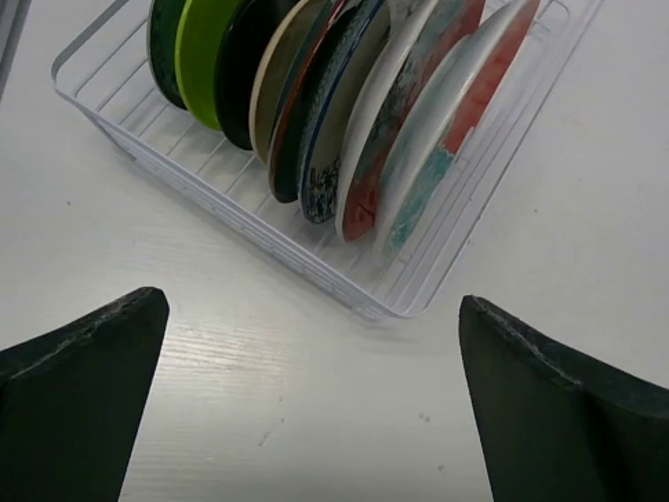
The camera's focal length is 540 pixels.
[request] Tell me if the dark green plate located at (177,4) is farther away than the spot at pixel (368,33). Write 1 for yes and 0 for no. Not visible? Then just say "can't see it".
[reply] 1
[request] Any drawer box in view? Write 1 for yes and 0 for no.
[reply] 0
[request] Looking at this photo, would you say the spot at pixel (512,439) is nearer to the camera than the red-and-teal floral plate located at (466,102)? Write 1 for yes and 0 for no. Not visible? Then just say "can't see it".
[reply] 1
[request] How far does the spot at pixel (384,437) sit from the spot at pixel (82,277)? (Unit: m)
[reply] 0.276 meters
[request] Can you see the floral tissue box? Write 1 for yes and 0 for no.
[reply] 0
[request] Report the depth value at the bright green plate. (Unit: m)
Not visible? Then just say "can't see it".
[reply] 0.372 meters
